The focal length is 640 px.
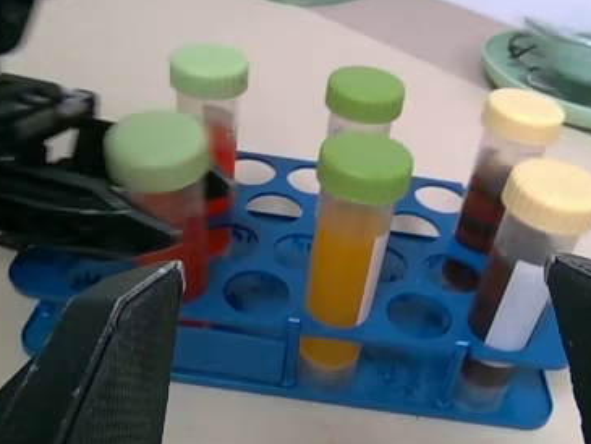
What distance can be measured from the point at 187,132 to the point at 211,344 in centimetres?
8.6

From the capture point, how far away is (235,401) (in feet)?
0.908

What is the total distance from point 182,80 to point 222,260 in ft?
0.258

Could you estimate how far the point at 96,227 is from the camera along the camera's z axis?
0.223 m

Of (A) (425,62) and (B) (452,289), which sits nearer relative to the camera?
(B) (452,289)

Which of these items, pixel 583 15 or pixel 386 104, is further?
pixel 583 15

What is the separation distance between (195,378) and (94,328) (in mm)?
205

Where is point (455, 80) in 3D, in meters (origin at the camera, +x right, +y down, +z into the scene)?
(0.146, -0.128, 0.584)

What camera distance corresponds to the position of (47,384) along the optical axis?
65 mm

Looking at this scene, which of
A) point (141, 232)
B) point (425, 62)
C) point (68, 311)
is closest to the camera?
point (68, 311)

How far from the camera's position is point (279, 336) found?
0.843 ft

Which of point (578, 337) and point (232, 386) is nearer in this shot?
point (578, 337)

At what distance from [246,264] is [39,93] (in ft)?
0.361

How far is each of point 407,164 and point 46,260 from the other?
156 millimetres

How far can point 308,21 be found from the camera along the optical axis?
664mm

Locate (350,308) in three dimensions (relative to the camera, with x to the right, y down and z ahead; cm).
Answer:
(2.1, 3.4, 24.8)

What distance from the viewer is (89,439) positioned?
0.064 m

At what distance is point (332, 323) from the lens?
0.826 ft

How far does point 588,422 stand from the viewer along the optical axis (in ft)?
0.283

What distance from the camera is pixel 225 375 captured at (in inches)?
10.64

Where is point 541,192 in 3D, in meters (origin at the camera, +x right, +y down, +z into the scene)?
(0.084, -0.010, 0.217)

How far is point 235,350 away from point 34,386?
0.199 m

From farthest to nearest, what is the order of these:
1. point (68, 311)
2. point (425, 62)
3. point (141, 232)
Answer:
point (425, 62), point (141, 232), point (68, 311)
